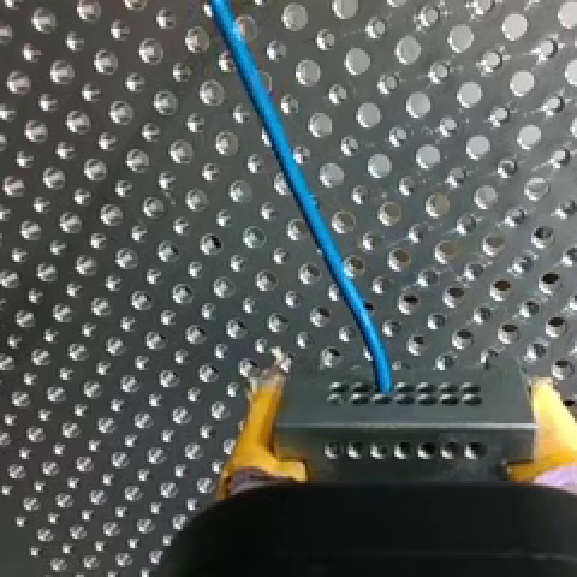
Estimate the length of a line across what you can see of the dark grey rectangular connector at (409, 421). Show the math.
True size ≈ 4.0 cm
Endpoints: (277, 421), (532, 421)
Size in pixels = 532 - 277 = 255 px
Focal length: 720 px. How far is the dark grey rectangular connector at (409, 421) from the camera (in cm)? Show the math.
Distance from the camera = focal length · true size / size in pixels = 720 · 4.0 / 255 = 11.3 cm
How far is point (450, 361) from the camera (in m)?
0.322
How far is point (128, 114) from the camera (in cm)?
30.0
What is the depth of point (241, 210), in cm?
30.6
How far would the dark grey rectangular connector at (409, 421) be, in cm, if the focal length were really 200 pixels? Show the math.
Distance from the camera = focal length · true size / size in pixels = 200 · 4.0 / 255 = 3.1 cm
